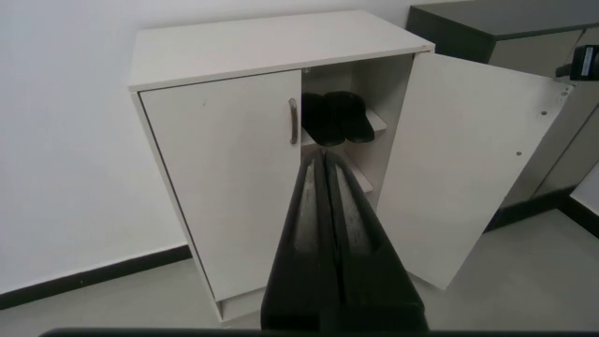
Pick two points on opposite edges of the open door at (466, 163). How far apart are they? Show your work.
Actual size ≈ 27.2 cm
Edges: (399, 120), (508, 190)
Apparent size = √((508 - 399)² + (190 - 120)²) = 130 px
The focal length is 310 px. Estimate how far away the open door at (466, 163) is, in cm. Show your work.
Distance = focal length × actual size / apparent size = 310 × 27.2 / 130 = 64.9 cm
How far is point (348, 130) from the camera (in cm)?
73.1
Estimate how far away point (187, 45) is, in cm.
55.9
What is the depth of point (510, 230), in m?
1.294
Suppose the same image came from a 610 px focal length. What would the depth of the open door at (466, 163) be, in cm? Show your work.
Distance = focal length × actual size / apparent size = 610 × 27.2 / 130 = 127.6 cm
